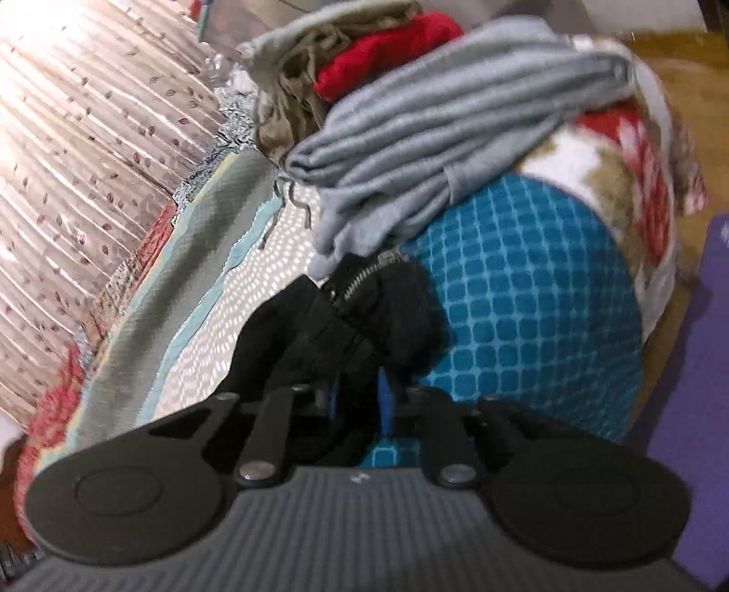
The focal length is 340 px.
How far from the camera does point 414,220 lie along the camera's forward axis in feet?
0.63

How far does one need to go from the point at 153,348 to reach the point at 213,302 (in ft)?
0.84

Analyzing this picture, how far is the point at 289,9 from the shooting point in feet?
1.57

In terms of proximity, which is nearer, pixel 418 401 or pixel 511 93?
pixel 418 401

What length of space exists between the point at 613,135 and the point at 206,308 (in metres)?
0.58

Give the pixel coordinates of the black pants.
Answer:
(346, 313)

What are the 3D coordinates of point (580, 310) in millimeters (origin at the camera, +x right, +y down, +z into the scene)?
(107, 8, 138)

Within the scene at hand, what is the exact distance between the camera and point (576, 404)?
13.8cm

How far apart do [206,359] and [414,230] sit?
0.33m

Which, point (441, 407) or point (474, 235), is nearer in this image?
point (441, 407)

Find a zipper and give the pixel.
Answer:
(360, 280)

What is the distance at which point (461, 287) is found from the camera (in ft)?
0.52

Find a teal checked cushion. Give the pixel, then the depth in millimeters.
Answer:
[537, 309], 139 millimeters

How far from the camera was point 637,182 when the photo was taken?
5.54 inches

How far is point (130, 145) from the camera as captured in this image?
3.421 ft

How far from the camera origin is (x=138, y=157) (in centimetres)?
108.2

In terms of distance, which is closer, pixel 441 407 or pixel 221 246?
pixel 441 407

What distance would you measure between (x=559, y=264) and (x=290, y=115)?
308mm

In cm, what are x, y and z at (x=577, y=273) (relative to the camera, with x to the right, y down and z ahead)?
(10.4, -1.0, 13.8)

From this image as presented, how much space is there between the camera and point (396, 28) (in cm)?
25.8
